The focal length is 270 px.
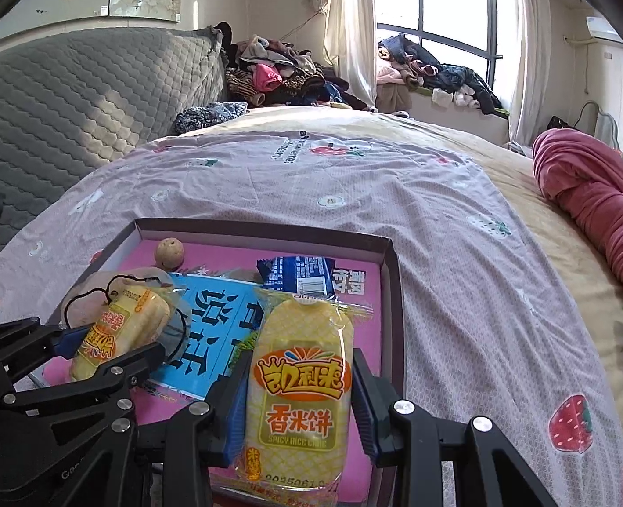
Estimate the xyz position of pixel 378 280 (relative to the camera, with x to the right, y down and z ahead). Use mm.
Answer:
(62, 24, 243)

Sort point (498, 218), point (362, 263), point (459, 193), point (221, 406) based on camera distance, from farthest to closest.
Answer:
point (459, 193), point (498, 218), point (362, 263), point (221, 406)

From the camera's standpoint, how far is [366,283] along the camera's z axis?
24.1 cm

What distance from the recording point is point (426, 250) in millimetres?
281

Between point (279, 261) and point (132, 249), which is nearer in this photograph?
point (279, 261)

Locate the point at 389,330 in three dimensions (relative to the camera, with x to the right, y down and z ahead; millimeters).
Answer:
(59, 57, 192)

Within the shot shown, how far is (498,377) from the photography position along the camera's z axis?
15.8 centimetres

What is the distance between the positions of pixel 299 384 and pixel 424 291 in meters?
0.18

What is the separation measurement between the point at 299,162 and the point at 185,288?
1.088 feet

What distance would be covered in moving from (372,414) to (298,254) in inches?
8.23

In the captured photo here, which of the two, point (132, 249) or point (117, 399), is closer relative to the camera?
point (117, 399)

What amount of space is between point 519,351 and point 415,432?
20.0cm

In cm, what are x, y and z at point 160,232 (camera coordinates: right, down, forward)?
(-18.1, -3.0, 29.0)

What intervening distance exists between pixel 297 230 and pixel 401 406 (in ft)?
0.70

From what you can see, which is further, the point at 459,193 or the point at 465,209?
the point at 459,193

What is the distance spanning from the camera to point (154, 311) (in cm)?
14.6

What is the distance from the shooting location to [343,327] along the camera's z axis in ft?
0.34

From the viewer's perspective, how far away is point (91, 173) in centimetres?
50.6

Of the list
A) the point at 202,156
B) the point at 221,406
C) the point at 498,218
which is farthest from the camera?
the point at 202,156

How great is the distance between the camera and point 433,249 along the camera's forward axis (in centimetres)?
28.2

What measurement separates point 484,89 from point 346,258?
279.7 centimetres

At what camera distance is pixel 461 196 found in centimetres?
40.0

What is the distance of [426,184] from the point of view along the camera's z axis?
422 millimetres
